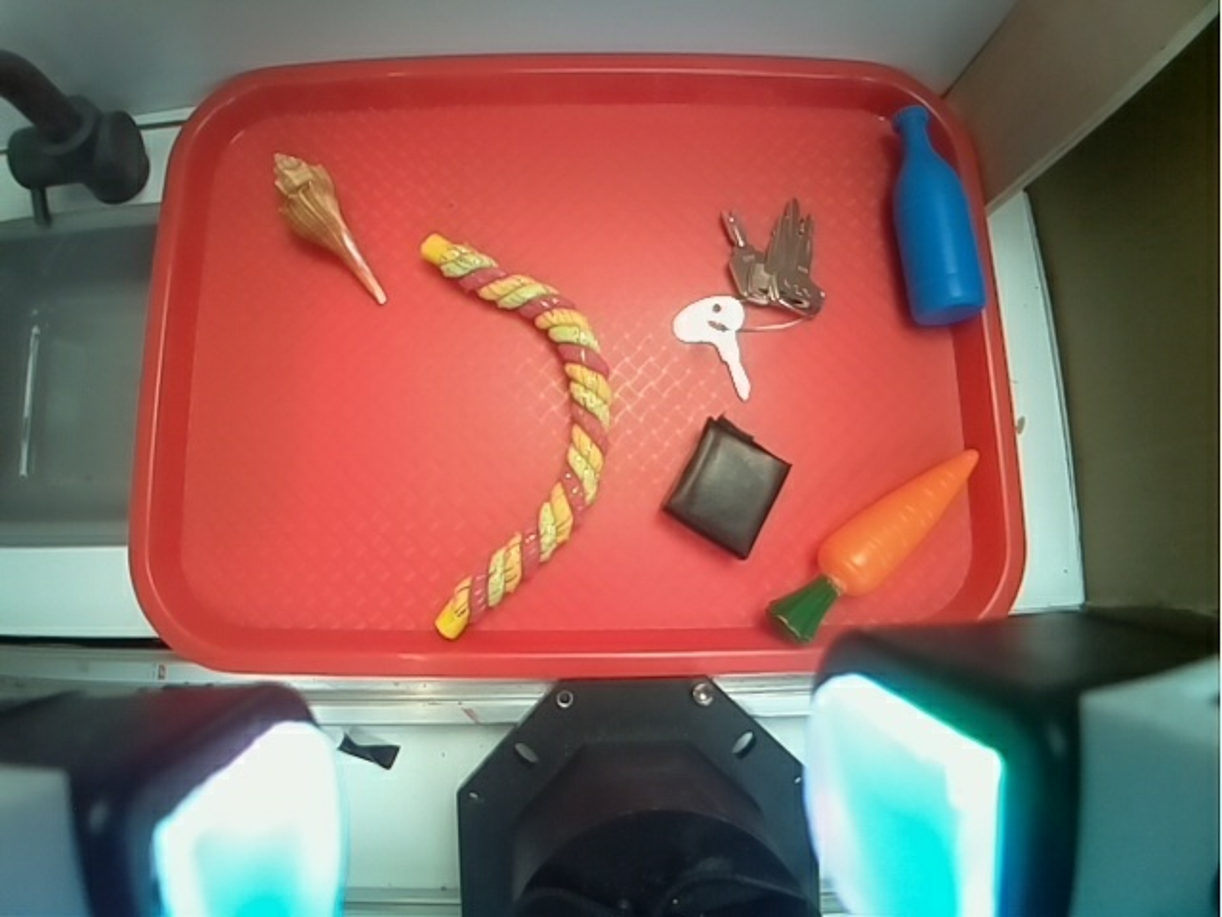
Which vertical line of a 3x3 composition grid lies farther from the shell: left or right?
right
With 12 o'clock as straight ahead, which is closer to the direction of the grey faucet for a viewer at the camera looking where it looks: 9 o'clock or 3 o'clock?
9 o'clock
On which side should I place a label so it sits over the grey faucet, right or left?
left
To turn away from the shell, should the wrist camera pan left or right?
right
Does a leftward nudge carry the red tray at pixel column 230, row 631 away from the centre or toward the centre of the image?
away from the centre
